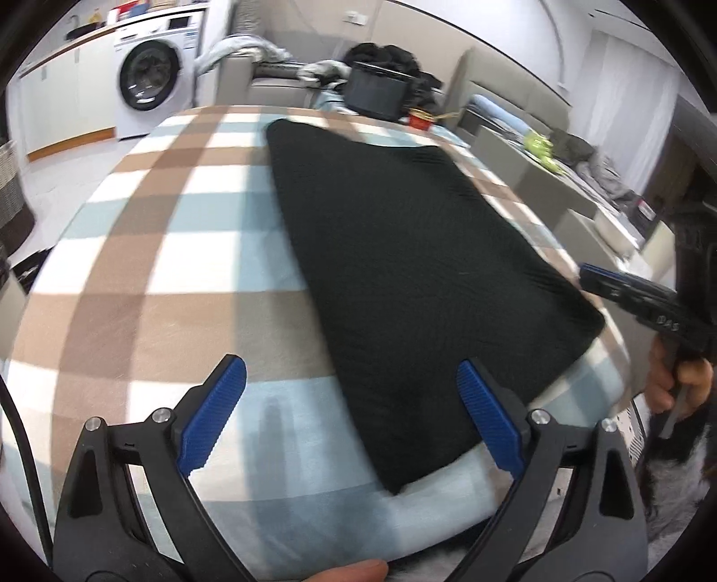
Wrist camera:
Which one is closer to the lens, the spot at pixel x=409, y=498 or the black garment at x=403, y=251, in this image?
spot at pixel x=409, y=498
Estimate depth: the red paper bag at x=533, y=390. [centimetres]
no red paper bag in this image
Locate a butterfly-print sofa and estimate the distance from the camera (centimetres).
not in view
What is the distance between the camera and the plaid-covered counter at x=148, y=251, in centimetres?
19.3
